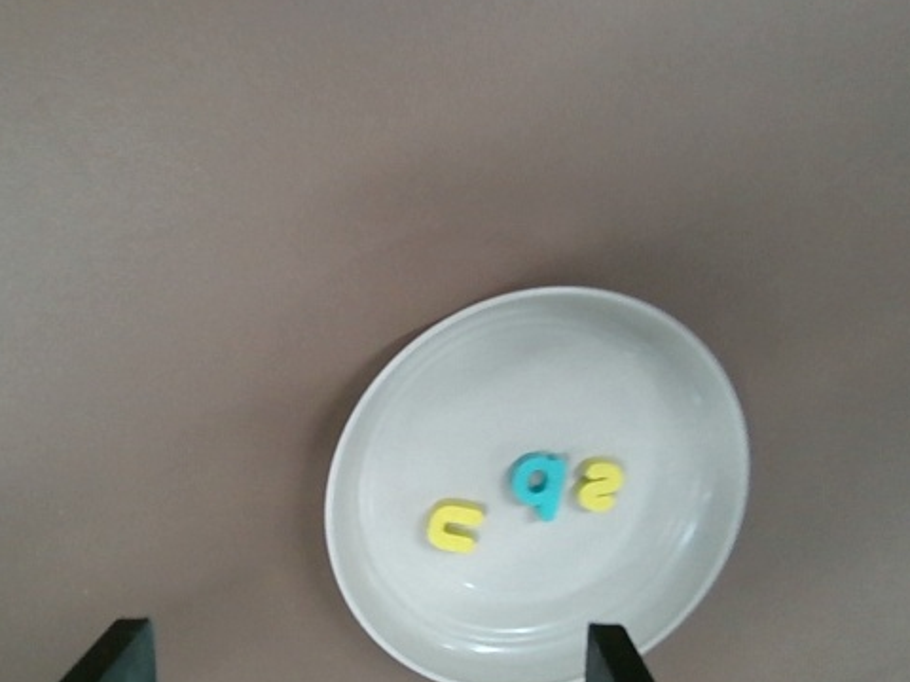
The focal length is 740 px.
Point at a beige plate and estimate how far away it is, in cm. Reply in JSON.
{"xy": [383, 446], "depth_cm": 32.8}
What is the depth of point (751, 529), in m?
0.385
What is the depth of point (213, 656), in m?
0.350
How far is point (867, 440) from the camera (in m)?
0.383
